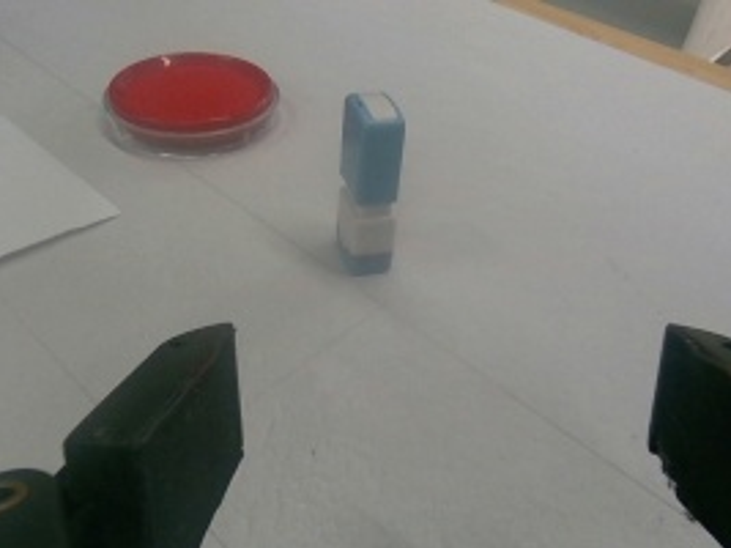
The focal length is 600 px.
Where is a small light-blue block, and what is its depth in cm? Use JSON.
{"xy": [370, 116], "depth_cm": 18.2}
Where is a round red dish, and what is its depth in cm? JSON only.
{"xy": [190, 94], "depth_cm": 28.0}
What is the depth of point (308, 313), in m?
0.20
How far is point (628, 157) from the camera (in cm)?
30.0
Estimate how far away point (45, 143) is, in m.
0.27
